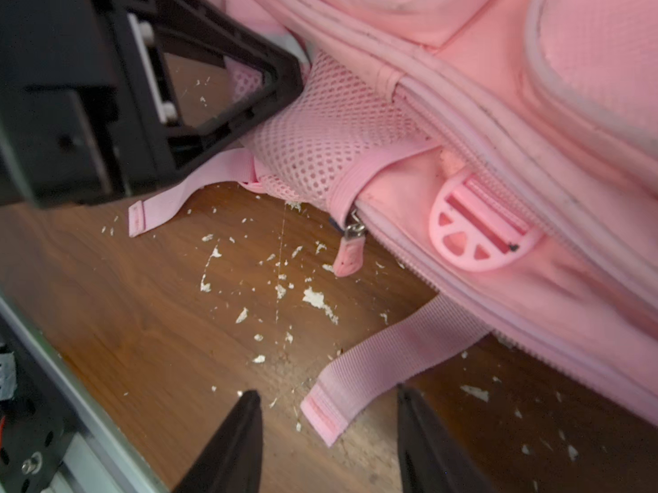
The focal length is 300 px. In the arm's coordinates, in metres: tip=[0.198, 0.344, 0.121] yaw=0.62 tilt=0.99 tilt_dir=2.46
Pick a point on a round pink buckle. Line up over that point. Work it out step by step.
Round pink buckle: pixel (479, 227)
Going straight down, the gripper lands at: (371, 403)
Error right in the image ≈ 0.061 m
Error up in the image ≈ 0.056 m
Image right, in the arm's axes = (cos(yaw), sin(yaw)) = (cos(0.62), sin(0.62)) = (0.814, 0.581)
Image up, in the arm's axes = (-sin(yaw), cos(yaw)) = (-0.581, 0.814)
Move = error right × image right + error up × image up = 0.061 × (0.814, 0.581) + 0.056 × (-0.581, 0.814) = (0.017, 0.081) m
Target = tip + move = (0.198, 0.344) + (0.017, 0.081) = (0.215, 0.425) m
Length of the move = √(0.017² + 0.081²) = 0.083 m
Lined up already (within 0.02 m)? 0.083 ≥ 0.02, so no
